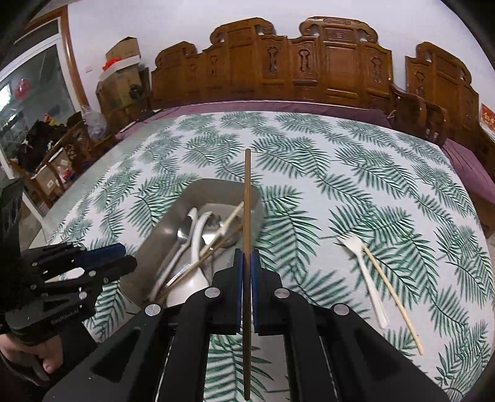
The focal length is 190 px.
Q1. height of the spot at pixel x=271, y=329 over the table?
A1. 138 mm

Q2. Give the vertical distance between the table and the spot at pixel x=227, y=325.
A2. 145 mm

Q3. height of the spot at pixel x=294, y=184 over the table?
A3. 0 mm

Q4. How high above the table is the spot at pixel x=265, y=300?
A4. 137 mm

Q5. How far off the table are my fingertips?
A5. 106 mm

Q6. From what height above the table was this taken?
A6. 223 mm

